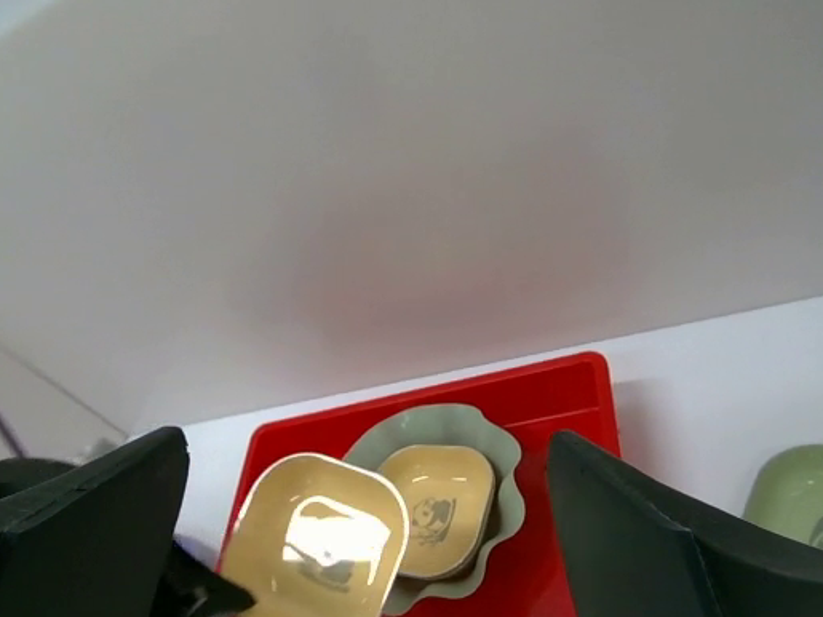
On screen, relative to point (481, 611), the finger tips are higher.
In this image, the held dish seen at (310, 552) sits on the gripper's left.
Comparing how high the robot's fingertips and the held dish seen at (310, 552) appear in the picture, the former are higher.
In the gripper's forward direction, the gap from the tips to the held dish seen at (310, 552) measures 5.2 inches.
